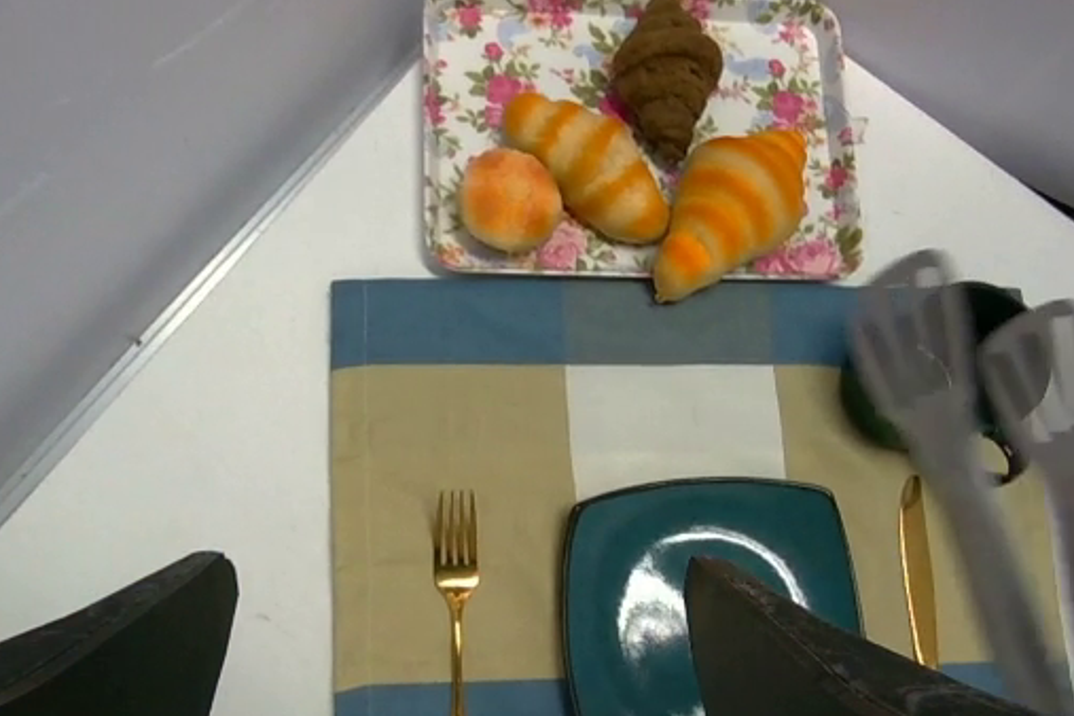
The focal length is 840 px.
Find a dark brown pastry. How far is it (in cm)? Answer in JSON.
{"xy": [666, 75], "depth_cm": 53.5}
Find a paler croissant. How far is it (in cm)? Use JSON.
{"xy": [587, 164], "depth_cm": 52.7}
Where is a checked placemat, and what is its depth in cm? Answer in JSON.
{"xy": [437, 412], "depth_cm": 52.3}
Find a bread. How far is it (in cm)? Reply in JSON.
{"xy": [736, 208], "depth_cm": 51.6}
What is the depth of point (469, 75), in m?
0.569
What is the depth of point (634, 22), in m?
0.587
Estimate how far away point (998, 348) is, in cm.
49.8
